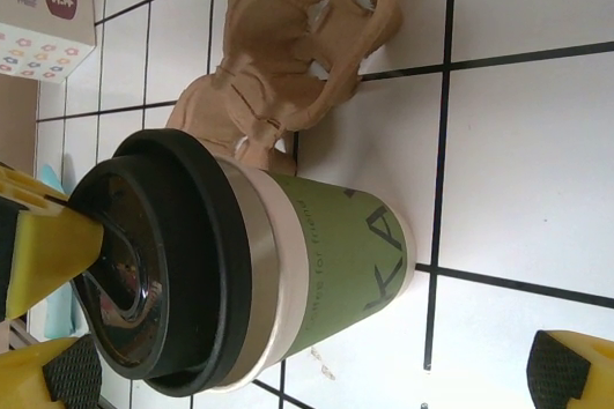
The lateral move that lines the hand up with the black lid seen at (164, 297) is 4 centimeters left.
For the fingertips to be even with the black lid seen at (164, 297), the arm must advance 3 centimeters.
